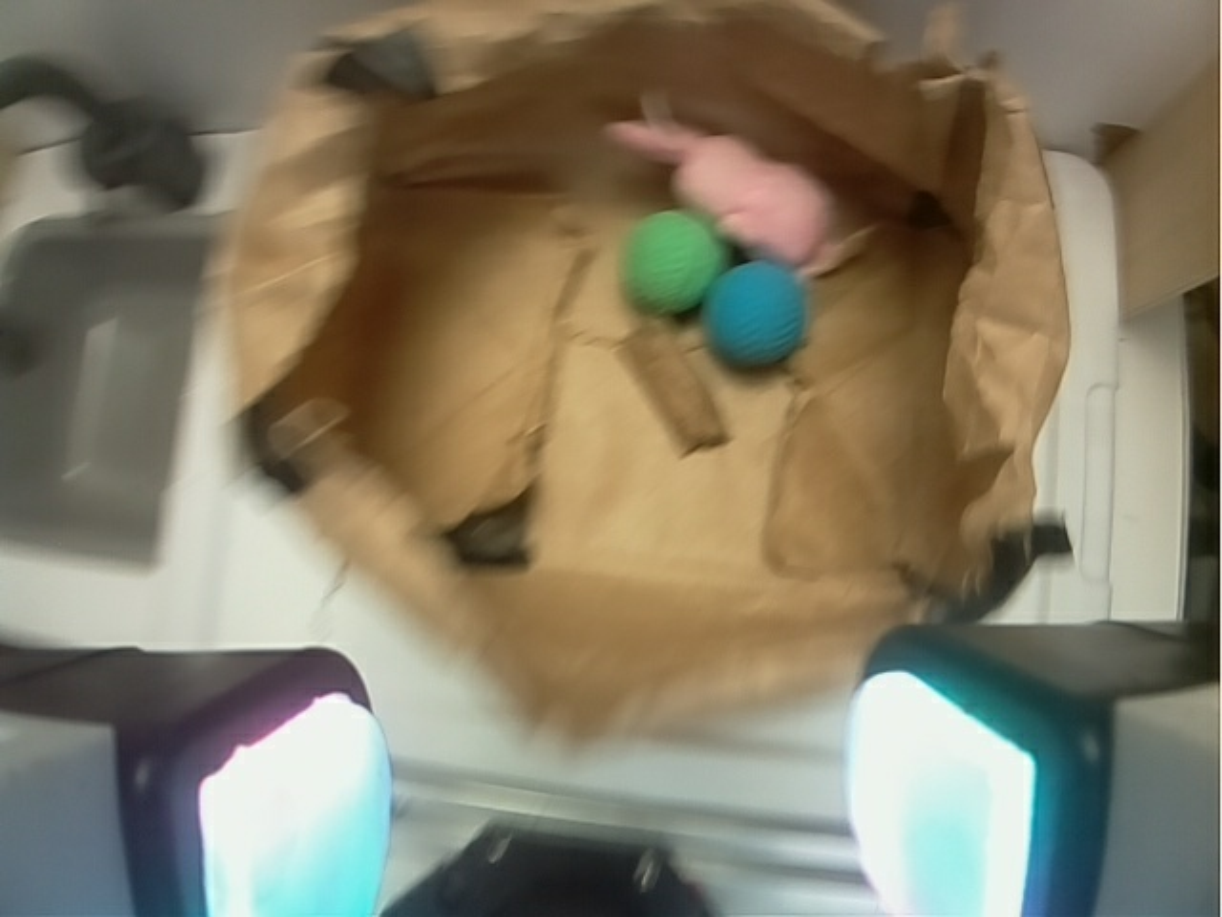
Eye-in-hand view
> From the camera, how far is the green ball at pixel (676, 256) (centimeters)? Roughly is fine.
Around 24 centimeters.
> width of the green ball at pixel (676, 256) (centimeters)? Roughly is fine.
Maybe 4 centimeters.
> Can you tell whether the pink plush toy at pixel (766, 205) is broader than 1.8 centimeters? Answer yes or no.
yes
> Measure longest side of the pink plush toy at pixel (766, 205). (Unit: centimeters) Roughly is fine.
I'd say 9 centimeters.
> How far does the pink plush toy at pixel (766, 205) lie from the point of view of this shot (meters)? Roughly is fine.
Roughly 0.23 meters from the viewpoint.
